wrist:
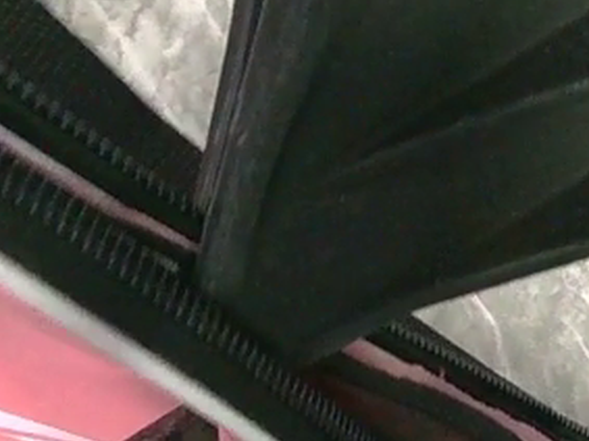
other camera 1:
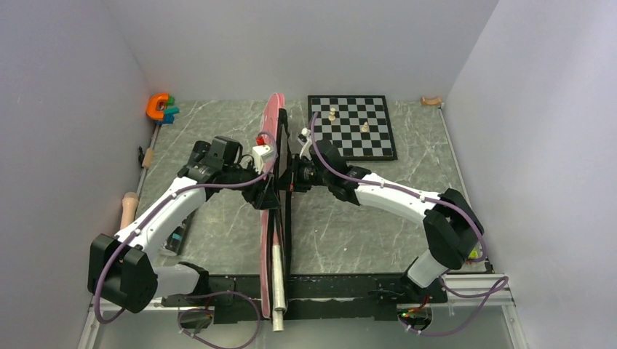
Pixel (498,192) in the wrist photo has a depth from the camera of 4.2 inches.
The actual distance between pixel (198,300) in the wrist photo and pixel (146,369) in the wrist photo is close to 0.4 inches.
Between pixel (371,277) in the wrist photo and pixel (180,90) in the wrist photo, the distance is 7.8 inches.
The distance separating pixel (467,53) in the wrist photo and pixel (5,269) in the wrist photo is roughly 2.2 inches.
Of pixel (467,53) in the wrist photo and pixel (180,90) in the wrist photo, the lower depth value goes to pixel (467,53) in the wrist photo.
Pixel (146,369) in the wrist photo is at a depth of 4.4 inches.
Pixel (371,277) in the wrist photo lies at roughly 4.4 inches from the camera.
